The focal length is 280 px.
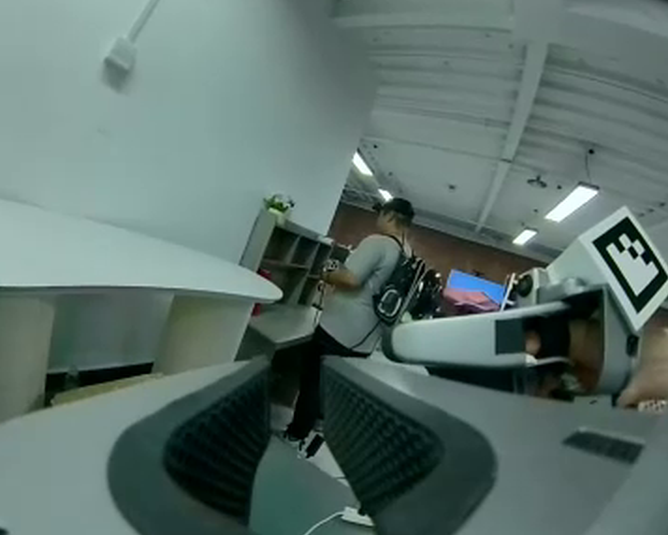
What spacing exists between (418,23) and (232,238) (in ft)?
5.51

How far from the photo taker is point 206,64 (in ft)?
3.00

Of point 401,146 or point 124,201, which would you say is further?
point 401,146

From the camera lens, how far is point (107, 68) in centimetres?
61.5

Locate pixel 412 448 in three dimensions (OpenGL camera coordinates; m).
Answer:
(0.023, -0.051, -0.076)

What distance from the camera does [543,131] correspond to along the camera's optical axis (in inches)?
85.54

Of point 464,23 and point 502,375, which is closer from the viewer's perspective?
point 502,375

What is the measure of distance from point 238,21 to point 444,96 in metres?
2.00

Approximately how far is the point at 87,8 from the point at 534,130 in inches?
127.50

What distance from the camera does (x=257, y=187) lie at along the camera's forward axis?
1.47 meters

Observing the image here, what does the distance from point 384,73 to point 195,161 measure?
6.487ft

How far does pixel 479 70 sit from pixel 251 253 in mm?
2143

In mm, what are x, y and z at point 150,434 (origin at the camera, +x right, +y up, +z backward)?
(-41, -42, -55)

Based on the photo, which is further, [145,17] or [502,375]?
[145,17]

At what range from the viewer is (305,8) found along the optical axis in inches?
47.49

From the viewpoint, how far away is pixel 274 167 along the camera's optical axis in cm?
151.7

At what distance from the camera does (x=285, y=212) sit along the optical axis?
62.50 inches

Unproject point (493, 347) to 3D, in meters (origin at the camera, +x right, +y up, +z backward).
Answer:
(0.083, -0.043, -0.143)

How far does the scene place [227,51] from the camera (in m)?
0.96

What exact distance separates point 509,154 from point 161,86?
9.418ft

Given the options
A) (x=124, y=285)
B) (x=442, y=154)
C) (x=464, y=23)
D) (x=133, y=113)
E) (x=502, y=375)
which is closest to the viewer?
(x=502, y=375)

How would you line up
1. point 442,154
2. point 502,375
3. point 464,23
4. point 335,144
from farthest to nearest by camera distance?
point 442,154 → point 335,144 → point 464,23 → point 502,375

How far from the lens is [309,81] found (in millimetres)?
1492
